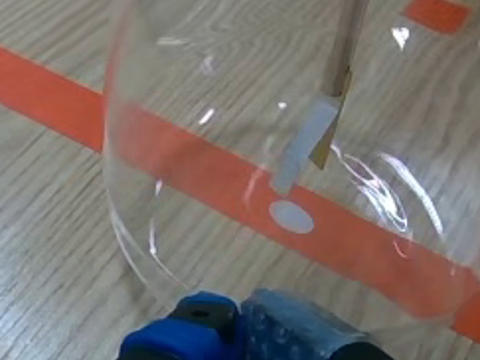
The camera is 15.1 cm above the table.
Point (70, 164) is 0.0 cm above the table.
